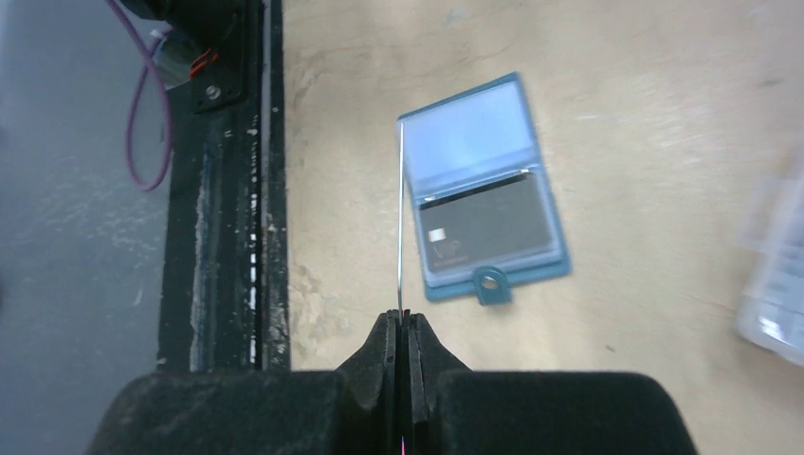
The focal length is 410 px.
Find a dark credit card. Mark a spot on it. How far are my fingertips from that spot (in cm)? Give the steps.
Where the fingertips would meet: pixel (402, 334), depth ≈ 14.6 cm
Dark credit card: pixel (484, 223), depth ≈ 29.1 cm
Ahead = object depth − fingertip depth = 29.1 − 14.6 = 14.5 cm
Right of the fingertips ≈ 5.5 cm
Down from the fingertips ≈ -4.2 cm
Distance = √(ahead² + right² + down²) = √(14.5² + 5.5² + (-4.2)²) = 16.1 cm
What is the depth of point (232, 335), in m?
0.366
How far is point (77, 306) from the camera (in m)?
0.447
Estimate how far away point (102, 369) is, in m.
0.411
